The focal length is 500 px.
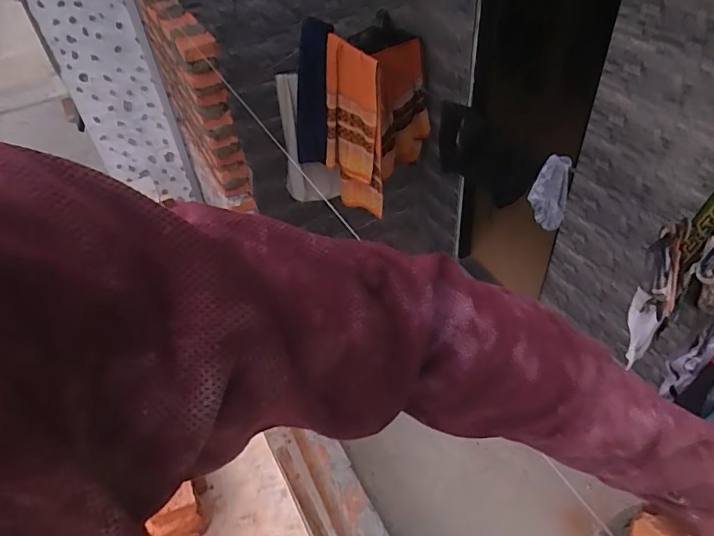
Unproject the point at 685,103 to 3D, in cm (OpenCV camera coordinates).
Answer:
(108.3, -54.1, 164.1)

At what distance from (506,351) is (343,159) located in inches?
82.49

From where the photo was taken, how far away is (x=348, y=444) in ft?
8.81

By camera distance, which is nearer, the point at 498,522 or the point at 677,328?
the point at 677,328

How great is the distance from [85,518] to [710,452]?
34.2 centimetres

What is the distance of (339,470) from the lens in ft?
7.65

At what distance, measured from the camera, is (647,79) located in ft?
5.65

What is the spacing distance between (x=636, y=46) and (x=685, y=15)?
8.41 inches

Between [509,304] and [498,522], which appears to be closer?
[509,304]

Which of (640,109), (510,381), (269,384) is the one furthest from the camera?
(640,109)

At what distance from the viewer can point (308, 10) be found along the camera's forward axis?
2.56m

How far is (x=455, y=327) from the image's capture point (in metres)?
0.27

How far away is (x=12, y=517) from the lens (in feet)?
0.40

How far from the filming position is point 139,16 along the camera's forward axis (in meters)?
2.00

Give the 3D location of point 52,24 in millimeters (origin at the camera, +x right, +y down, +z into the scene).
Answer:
(-1236, -988, 2024)

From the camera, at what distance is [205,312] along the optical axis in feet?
0.51

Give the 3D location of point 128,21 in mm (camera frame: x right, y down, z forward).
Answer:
(-956, -1030, 2084)

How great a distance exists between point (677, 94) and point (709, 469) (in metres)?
1.77

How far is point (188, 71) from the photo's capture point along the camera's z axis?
5.071 ft

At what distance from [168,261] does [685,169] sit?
6.743ft

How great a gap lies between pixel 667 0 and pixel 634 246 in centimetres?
95.0

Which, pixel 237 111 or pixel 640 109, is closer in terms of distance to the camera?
pixel 640 109

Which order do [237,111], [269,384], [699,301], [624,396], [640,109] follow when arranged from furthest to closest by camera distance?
[237,111], [640,109], [699,301], [624,396], [269,384]
